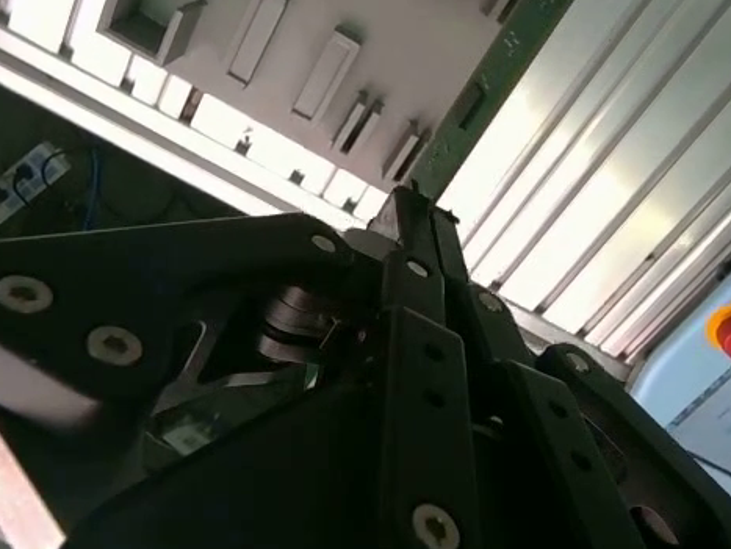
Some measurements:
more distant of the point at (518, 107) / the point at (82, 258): the point at (518, 107)
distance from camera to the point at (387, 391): 8.3 cm
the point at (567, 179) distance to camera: 40.1 cm
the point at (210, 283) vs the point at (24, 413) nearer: the point at (24, 413)
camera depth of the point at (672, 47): 35.6 cm
